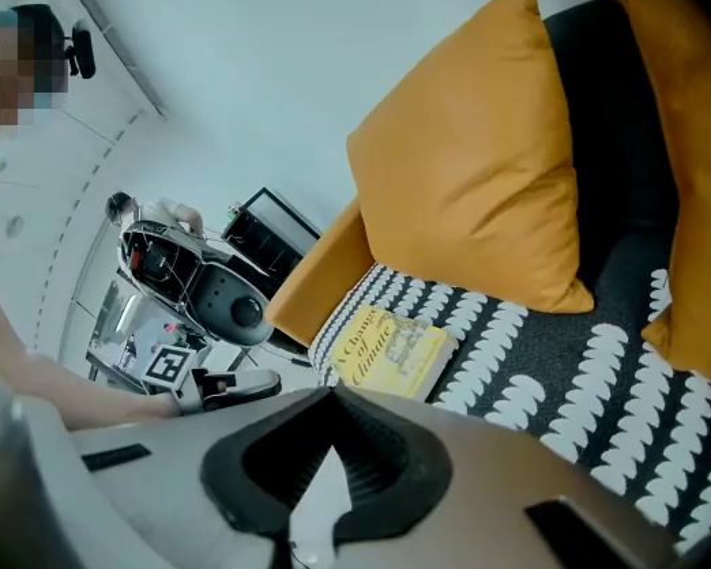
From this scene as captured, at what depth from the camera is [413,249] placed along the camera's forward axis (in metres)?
0.37

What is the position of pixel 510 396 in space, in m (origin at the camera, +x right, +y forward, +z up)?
(0.182, 0.196, -0.131)

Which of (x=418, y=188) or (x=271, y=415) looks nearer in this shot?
(x=271, y=415)

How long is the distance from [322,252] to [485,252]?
472 mm

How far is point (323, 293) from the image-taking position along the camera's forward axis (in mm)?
644

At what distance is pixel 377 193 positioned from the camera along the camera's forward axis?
16.36 inches

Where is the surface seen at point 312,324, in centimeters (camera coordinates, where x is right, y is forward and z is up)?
(-14.0, 66.1, -13.3)

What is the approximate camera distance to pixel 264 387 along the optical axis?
0.26m

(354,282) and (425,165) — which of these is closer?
(425,165)

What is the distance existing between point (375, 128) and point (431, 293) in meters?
0.34

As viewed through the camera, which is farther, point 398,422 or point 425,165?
point 425,165

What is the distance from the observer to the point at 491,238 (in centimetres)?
21.5

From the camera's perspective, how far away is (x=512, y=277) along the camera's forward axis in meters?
0.22

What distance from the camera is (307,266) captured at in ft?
2.05

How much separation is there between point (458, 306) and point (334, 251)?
39.9cm

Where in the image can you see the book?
(392, 350)

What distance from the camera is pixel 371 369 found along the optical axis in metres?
0.36

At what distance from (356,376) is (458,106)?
0.44m
